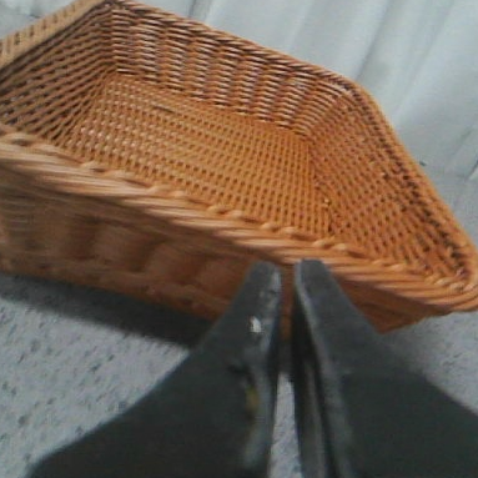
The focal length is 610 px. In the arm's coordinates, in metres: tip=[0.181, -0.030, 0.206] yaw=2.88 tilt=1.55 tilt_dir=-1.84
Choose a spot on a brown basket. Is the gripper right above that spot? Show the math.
Brown basket: pixel (141, 152)
Spot straight below the gripper: below the picture
Error right in the picture ≈ -0.051 m
Error up in the picture ≈ 0.248 m
Picture right, in the arm's axes = (cos(yaw), sin(yaw)) = (cos(2.88), sin(2.88)) = (-0.966, 0.259)
Picture up, in the arm's axes = (-sin(yaw), cos(yaw)) = (-0.259, -0.966)
Move = error right · picture right + error up · picture up = -0.051 · (-0.966, 0.259) + 0.248 · (-0.259, -0.966) = (-0.015, -0.253) m
New position = tip + move = (0.181, -0.030) + (-0.015, -0.253) = (0.166, -0.283) m
Length of the move = √((-0.015)² + (-0.253)²) = 0.253 m
Lined up (within 0.02 m)? 0.253 ≥ 0.02, so no
